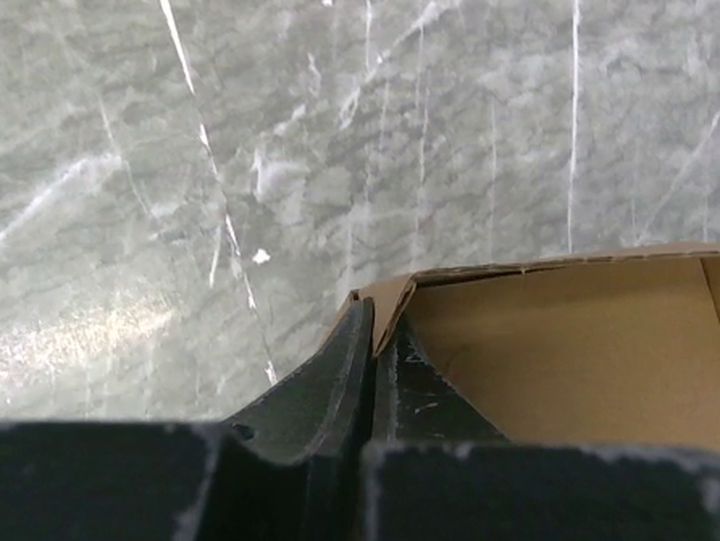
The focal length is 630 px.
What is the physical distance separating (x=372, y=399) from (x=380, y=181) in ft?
0.625

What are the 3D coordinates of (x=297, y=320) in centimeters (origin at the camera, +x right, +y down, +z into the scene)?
(-2.5, 2.0, 26.2)

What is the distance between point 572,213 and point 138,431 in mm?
281

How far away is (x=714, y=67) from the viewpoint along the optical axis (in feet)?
1.042

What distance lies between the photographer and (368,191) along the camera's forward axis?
27.5cm

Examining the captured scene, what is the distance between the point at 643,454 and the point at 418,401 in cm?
5.7

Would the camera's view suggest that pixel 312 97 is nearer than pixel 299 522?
No

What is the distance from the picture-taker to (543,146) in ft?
0.961

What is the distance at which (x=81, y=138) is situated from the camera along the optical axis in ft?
0.847

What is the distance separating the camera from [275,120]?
273 mm

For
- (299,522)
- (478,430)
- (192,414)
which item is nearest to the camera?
(299,522)

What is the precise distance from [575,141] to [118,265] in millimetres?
211

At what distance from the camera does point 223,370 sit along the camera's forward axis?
10.03 inches

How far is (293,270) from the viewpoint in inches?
10.43

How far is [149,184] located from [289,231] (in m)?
0.059

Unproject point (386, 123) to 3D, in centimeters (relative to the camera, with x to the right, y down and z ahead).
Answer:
(1.2, -6.6, 28.1)

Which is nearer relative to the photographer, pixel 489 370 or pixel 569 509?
pixel 569 509

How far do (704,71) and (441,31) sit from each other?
14.6 centimetres

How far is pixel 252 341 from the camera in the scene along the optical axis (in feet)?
0.847

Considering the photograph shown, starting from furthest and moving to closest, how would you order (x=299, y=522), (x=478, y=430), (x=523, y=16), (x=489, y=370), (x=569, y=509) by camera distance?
(x=523, y=16), (x=489, y=370), (x=478, y=430), (x=299, y=522), (x=569, y=509)

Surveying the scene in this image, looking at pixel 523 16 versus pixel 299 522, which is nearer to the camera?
pixel 299 522

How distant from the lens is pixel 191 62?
27.0 cm

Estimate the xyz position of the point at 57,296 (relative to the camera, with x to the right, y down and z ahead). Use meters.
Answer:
(-0.115, 0.010, 0.249)
